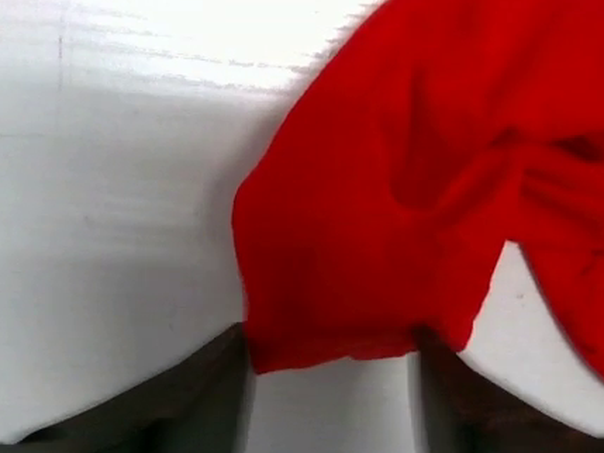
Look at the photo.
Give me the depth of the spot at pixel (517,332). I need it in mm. Depth: 175mm.
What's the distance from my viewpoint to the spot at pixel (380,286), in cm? I'd estimate 14.5cm.
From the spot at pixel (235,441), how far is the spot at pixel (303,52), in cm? Looks like 10.0cm.
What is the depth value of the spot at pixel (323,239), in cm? 14.1cm from the camera.
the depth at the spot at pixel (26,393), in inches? Its depth is about 6.4in.
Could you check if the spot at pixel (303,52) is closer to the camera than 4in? no
